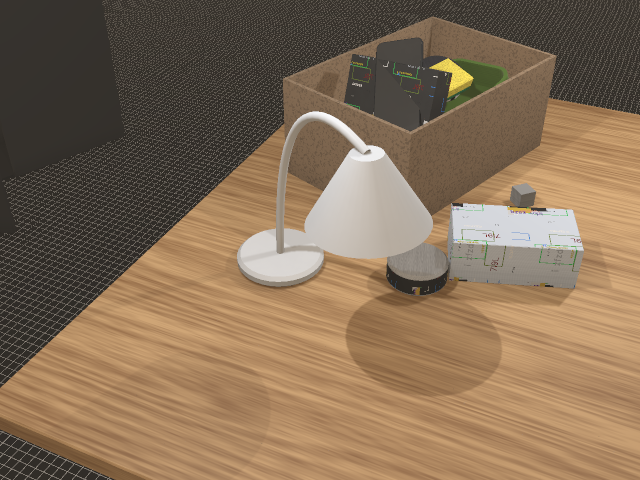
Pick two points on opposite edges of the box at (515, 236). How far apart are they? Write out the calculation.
Physical span ≈ 11.3 cm
Opposite edges: (512, 284), (518, 207)
Apparent span = √((518 - 512)² + (284 - 207)²) = 77 px
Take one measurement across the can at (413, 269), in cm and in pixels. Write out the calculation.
Physical span ≈ 8.2 cm
Opposite edges: (386, 269), (447, 269)
Apparent span = 447 - 386 = 61 px
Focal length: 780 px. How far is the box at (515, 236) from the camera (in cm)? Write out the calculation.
Depth = focal length · physical span / apparent span = 780 · 11.3 / 77 = 114.5 cm
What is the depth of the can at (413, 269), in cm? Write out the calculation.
Depth = focal length · physical span / apparent span = 780 · 8.2 / 61 = 104.9 cm
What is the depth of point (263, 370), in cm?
94.9
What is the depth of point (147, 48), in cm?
361.9
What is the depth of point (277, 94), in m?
3.224
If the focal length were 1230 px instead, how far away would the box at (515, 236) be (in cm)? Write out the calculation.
Depth = focal length · physical span / apparent span = 1230 · 11.3 / 77 = 180.5 cm
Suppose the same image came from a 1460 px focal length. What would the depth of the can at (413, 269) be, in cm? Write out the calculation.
Depth = focal length · physical span / apparent span = 1460 · 8.2 / 61 = 196.3 cm
